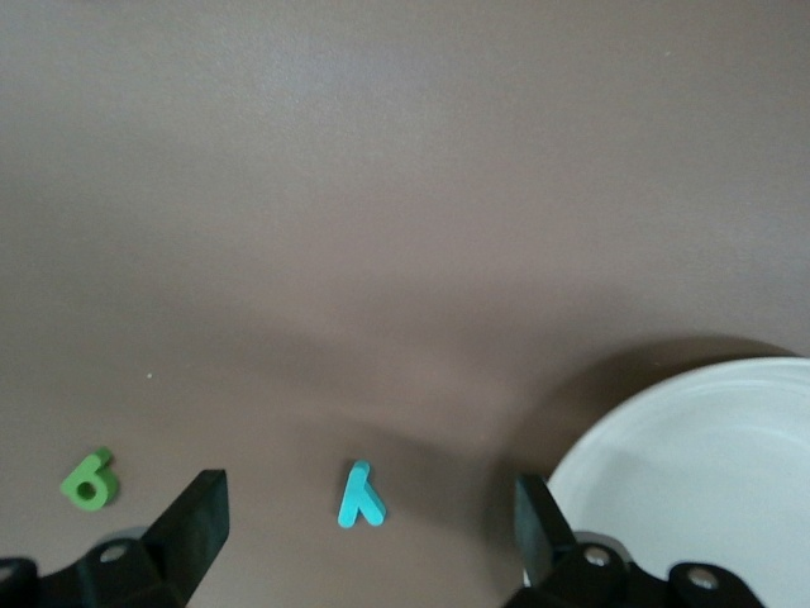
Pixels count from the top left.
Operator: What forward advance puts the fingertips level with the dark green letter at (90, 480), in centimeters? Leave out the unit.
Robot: 9.1
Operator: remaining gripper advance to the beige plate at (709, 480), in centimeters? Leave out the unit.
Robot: 5.9
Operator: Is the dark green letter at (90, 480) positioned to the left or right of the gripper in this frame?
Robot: left
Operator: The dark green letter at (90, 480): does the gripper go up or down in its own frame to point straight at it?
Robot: down
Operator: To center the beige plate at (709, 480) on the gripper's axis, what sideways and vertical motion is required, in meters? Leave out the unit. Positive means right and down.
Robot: 0.152, 0.029
